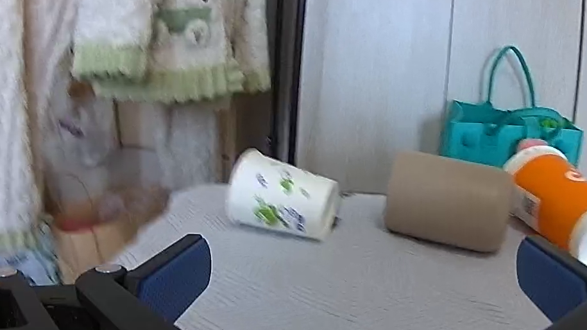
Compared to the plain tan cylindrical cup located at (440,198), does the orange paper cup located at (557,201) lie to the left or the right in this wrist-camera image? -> Right
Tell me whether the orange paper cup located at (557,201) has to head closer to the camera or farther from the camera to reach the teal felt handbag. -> Farther
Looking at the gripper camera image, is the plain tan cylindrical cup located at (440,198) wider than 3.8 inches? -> Nope
